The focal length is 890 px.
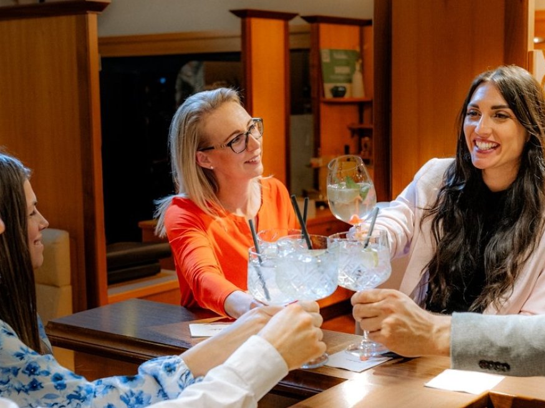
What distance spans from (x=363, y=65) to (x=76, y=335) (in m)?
7.28

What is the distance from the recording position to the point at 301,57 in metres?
10.2

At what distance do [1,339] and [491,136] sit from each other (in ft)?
5.10

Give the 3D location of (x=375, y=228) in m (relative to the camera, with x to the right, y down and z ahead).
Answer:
(0.29, 0.07, 2.55)

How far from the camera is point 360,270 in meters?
1.85

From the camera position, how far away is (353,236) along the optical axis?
2.13m

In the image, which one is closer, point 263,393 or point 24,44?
point 263,393

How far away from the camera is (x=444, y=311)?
8.52 feet

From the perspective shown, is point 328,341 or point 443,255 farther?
point 443,255

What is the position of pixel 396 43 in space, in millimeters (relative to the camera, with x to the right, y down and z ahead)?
(542, -700, 3899)

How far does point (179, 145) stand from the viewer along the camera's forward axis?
313 centimetres

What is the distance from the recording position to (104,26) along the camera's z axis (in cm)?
1248

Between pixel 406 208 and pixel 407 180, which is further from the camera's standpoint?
pixel 407 180

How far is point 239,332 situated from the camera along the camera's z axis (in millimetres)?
1865

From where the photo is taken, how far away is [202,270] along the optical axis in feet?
9.03

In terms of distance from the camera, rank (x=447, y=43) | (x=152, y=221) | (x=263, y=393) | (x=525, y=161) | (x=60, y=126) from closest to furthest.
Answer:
(x=263, y=393) → (x=525, y=161) → (x=447, y=43) → (x=60, y=126) → (x=152, y=221)

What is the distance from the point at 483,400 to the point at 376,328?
251 mm

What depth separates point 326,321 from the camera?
5865mm

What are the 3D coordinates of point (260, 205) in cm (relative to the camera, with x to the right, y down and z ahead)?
(-4, 1, 315)

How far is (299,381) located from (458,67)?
211 cm

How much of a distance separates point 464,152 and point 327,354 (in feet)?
3.17

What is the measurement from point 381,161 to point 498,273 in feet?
5.01

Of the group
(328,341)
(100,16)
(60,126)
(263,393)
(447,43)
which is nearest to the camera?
(263,393)
